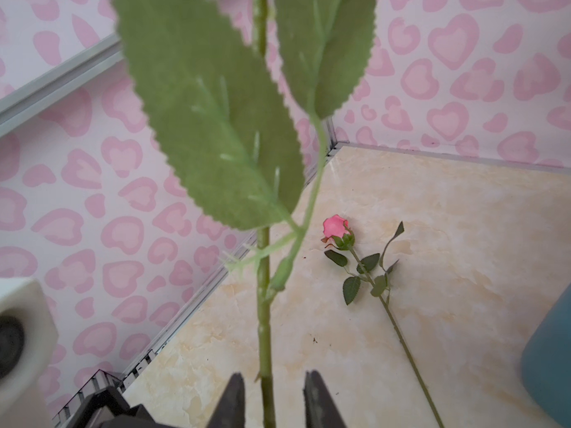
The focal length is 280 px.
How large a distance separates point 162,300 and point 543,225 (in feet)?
2.19

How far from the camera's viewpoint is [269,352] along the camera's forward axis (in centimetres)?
9.7

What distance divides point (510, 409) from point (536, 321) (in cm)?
10.6

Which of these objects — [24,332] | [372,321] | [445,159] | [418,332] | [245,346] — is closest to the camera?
[24,332]

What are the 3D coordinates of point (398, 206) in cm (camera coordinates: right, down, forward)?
(20.8, -1.2, 53.1)

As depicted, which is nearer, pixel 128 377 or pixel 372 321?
pixel 372 321

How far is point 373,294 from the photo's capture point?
399 millimetres

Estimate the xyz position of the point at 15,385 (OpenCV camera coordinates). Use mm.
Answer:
(-84, 50, 80)

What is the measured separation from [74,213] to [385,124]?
638 mm

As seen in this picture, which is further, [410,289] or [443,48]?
[443,48]

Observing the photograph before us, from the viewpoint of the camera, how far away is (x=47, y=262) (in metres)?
0.42

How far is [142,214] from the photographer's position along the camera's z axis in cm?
50.9

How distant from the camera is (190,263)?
0.60 metres

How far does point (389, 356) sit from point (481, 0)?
0.49m

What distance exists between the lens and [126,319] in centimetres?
52.9

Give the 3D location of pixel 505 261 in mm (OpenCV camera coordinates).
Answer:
(302, 62, 397)

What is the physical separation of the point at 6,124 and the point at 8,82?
0.211ft

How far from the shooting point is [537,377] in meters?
0.27

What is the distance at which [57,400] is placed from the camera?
472mm

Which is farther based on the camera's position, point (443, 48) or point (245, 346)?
point (443, 48)

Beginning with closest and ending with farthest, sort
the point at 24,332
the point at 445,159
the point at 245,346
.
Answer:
the point at 24,332
the point at 245,346
the point at 445,159

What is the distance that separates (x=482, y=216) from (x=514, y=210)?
0.04 m

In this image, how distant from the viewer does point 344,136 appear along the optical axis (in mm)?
763
